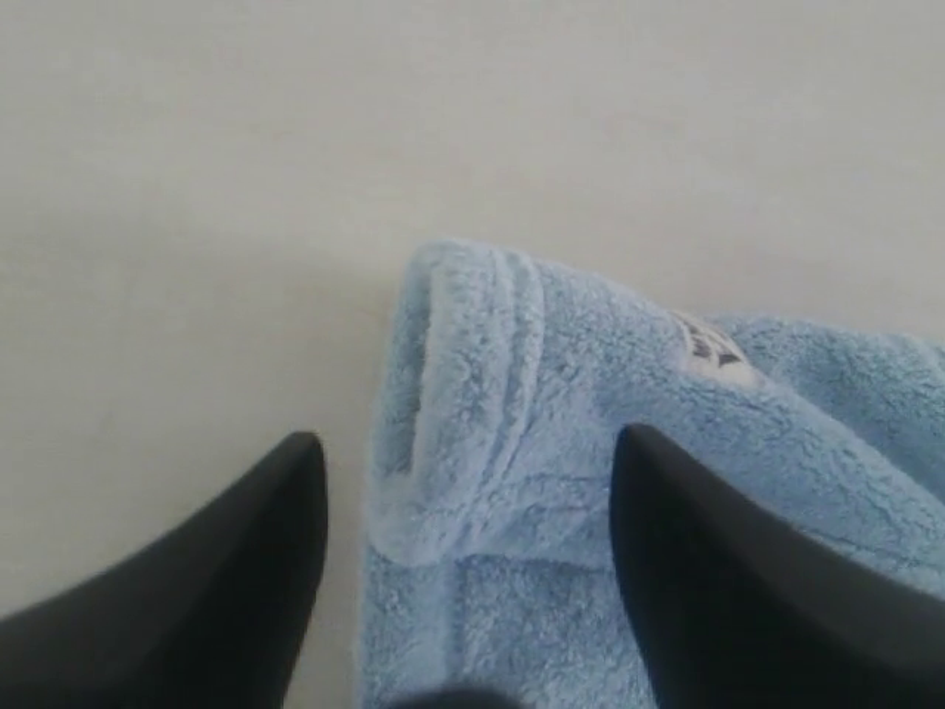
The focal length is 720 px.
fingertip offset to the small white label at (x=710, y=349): 0.047 m right, 0.014 m up and 0.036 m forward
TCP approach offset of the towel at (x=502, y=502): 0.019 m
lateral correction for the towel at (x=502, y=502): 0.005 m right
